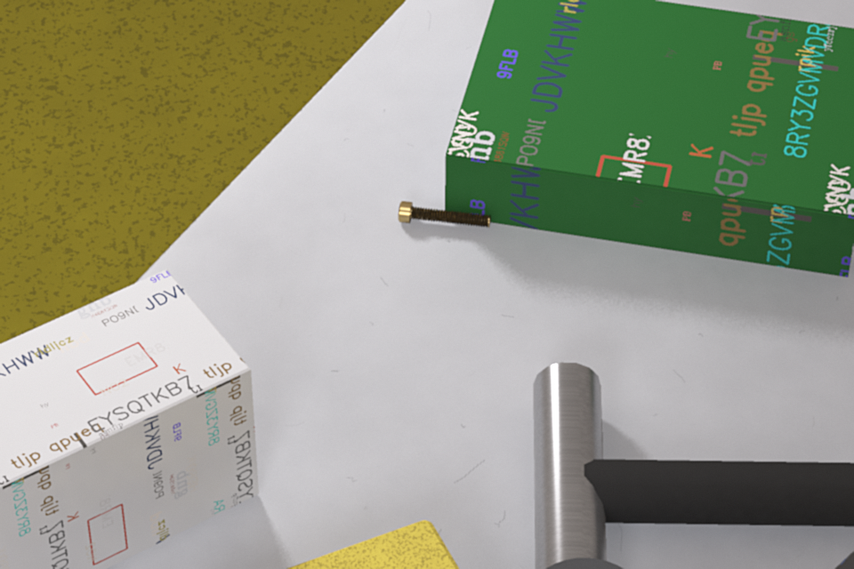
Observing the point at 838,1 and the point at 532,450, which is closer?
the point at 532,450

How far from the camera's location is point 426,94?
4.212 ft

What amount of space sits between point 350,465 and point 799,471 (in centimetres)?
17.6

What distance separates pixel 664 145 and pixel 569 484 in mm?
186

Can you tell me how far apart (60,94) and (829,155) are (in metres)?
1.410

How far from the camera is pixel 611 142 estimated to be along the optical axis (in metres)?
1.210

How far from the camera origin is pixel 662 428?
1144 millimetres

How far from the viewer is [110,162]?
246.1 centimetres

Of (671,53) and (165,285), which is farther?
(671,53)

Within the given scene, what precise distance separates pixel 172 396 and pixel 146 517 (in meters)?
0.057

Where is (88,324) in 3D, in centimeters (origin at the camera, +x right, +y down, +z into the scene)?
(-12.8, 1.5, 108.3)

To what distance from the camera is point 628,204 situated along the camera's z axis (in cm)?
120.1

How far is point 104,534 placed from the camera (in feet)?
3.542

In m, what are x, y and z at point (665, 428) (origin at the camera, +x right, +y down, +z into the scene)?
(0.095, 0.058, 1.144)

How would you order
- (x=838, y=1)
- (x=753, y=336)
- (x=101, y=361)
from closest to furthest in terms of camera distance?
(x=101, y=361)
(x=753, y=336)
(x=838, y=1)

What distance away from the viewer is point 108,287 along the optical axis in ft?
7.728

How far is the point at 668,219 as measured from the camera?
1202 millimetres

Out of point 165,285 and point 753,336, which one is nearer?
point 165,285

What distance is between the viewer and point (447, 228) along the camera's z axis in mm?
1224

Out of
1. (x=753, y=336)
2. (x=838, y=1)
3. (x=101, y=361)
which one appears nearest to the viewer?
(x=101, y=361)

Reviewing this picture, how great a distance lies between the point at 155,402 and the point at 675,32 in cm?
33.0

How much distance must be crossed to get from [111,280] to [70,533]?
1.303 meters

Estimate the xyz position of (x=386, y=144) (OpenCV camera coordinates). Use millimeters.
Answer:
(-18, -62, 1261)
